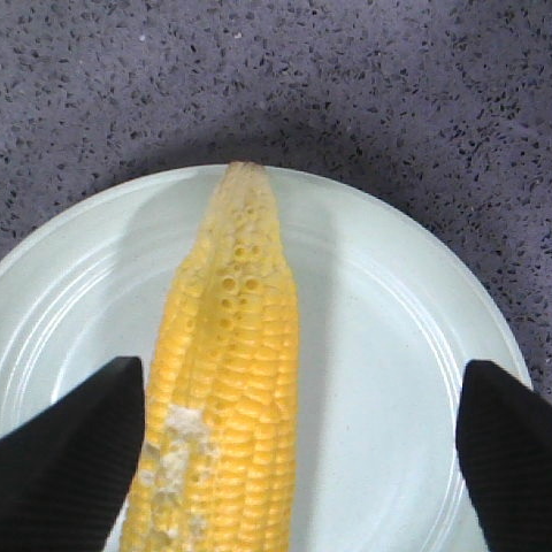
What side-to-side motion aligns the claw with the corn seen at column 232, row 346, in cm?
Left 1.9 cm.
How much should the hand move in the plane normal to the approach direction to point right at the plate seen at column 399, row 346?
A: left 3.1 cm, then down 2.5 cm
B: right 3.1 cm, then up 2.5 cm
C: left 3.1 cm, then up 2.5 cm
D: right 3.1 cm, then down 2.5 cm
D: right 3.1 cm, then down 2.5 cm
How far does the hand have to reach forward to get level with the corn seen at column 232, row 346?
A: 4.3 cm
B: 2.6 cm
B: 2.6 cm
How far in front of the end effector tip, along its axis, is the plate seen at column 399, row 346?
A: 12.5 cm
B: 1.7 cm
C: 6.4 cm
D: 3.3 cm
C: 6.4 cm
